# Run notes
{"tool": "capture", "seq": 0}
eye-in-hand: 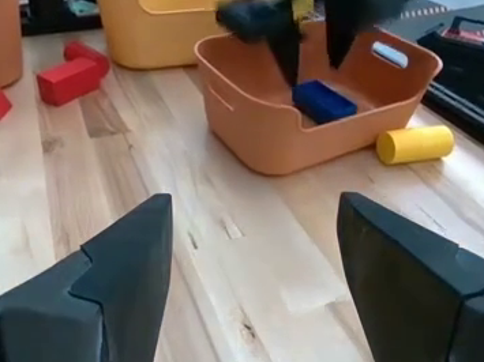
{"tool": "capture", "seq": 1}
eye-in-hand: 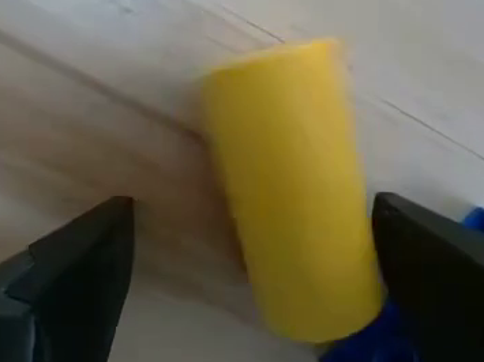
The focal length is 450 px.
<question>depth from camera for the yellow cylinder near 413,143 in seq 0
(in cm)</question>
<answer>39.4 cm.</answer>
